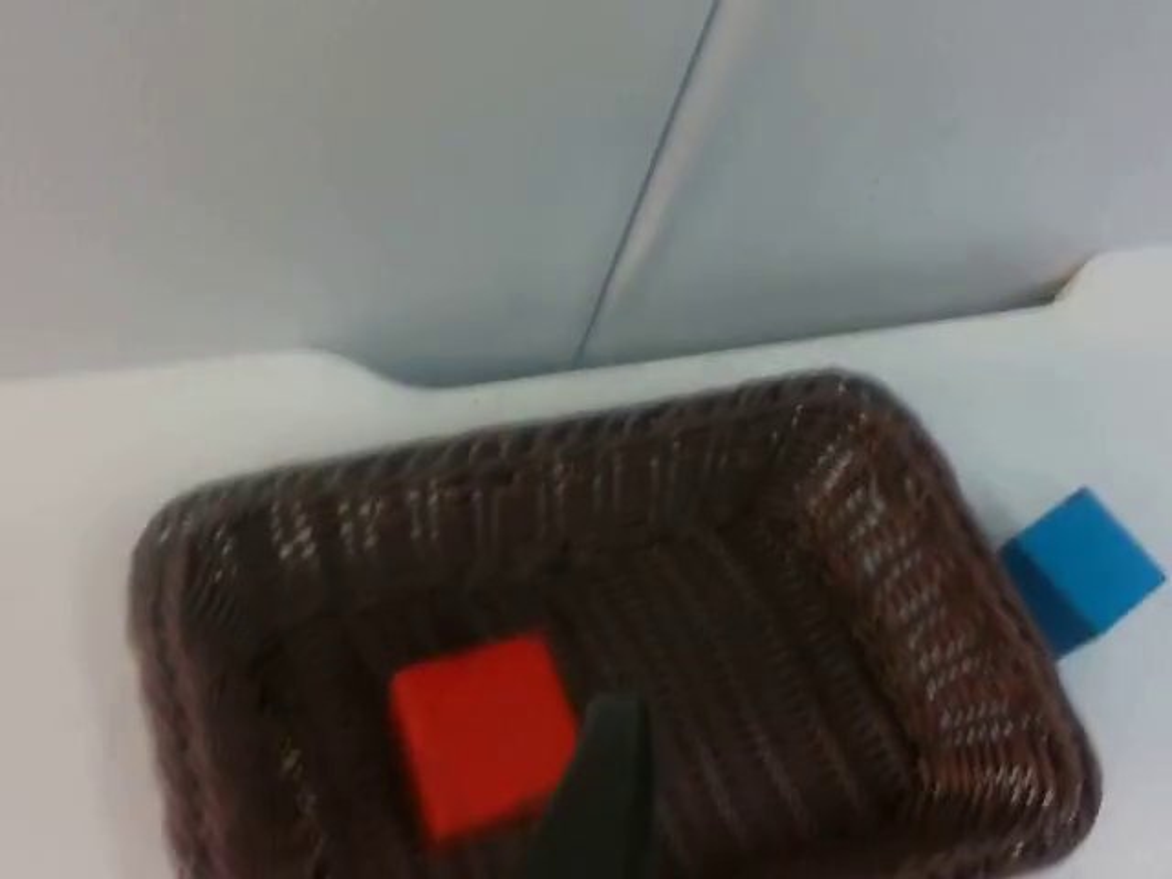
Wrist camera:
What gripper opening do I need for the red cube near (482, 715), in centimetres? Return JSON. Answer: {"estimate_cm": 5.2}
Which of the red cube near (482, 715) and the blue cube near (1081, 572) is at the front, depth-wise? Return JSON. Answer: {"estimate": "red cube"}
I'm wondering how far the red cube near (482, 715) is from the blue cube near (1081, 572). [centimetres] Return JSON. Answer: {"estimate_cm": 24.9}
